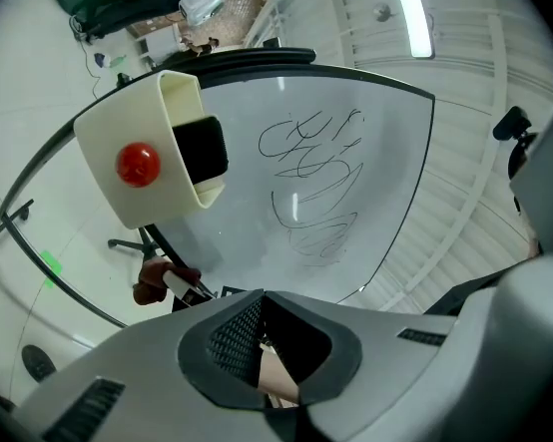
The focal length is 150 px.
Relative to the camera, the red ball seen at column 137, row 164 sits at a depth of 6.8 centimeters.
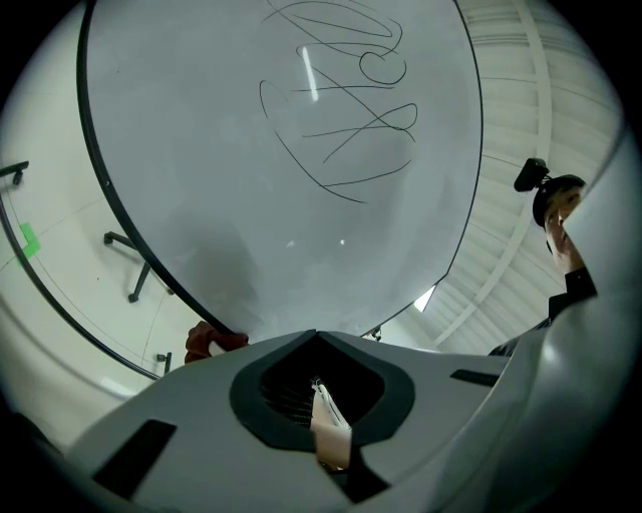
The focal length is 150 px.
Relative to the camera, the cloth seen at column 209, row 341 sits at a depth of 22.6 centimeters.
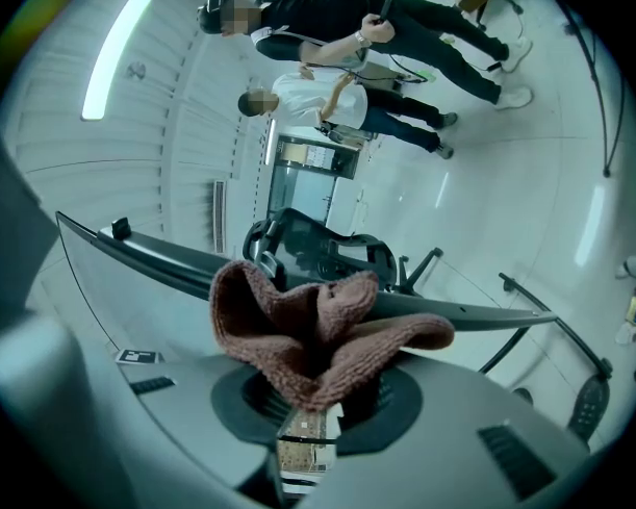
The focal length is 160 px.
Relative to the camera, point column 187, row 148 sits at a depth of 156.2 centimeters.
